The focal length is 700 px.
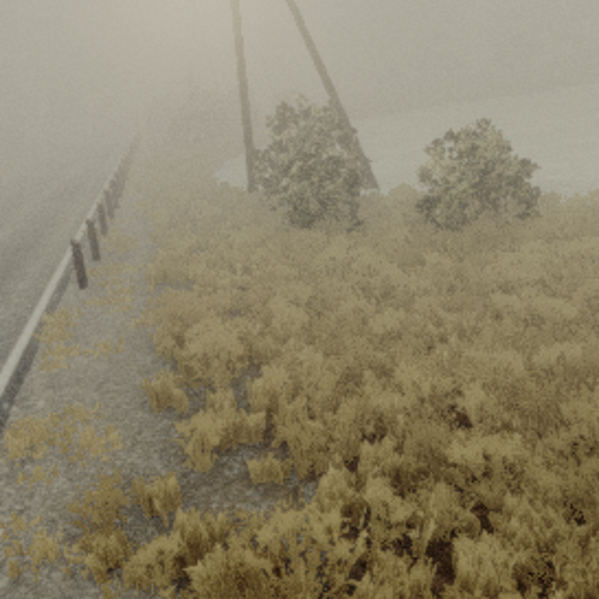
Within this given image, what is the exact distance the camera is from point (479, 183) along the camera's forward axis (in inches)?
563

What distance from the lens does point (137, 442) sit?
26.6ft

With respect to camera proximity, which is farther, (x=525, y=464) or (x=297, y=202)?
(x=297, y=202)

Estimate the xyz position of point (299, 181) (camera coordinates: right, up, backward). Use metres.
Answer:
(-0.03, 2.66, -15.55)

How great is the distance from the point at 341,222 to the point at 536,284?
5321 millimetres

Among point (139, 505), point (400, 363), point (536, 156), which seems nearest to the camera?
point (139, 505)

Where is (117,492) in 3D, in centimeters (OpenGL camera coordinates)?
(-157, -157, -624)

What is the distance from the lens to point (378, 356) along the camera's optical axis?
9.37m

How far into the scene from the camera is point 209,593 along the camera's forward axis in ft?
18.2

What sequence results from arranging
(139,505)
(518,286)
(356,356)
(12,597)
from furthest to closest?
(518,286) > (356,356) > (139,505) > (12,597)

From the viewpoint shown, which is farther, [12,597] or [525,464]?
[525,464]

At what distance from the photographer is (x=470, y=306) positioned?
10.4 metres

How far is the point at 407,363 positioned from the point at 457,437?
1.70 m

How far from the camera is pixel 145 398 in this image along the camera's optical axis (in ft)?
30.0

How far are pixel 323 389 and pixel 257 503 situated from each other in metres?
1.89

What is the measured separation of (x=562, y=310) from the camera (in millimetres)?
9555

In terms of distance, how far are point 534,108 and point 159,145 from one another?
73.0ft

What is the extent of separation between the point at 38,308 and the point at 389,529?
27.8 ft

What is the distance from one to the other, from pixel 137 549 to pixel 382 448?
2.36m

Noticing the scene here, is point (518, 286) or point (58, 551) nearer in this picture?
point (58, 551)
